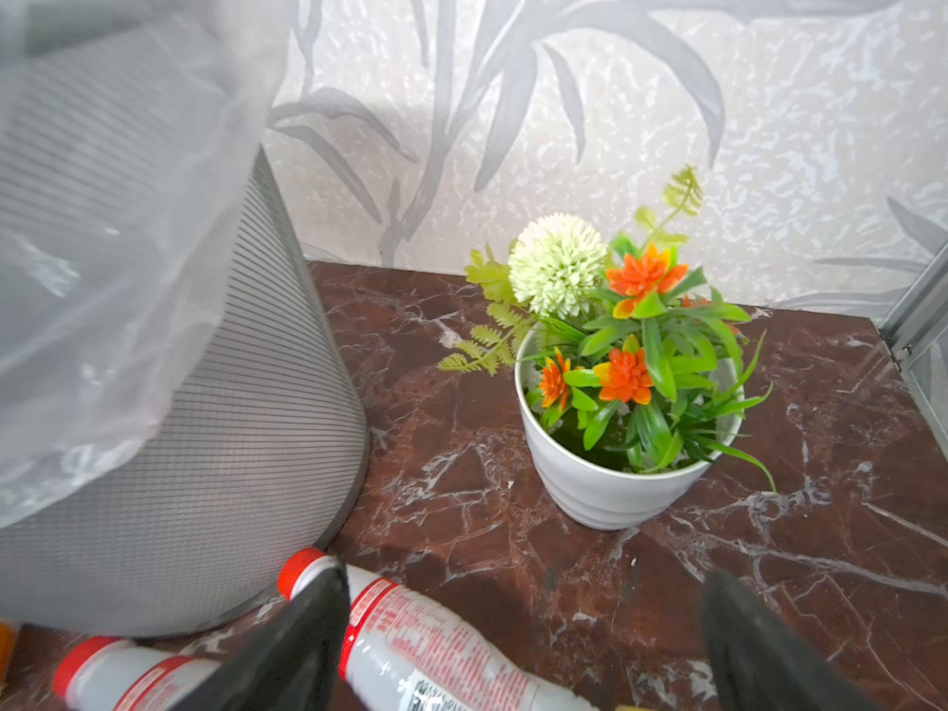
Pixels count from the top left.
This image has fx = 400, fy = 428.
[request] Pulling the red cap at (310,554) toward the side edge of the photo it's closest to: left or right?
[reply] left
[request] Gripper's leading side when heading for the white plastic bottle at (417,660), camera view: left or right?
[reply] left
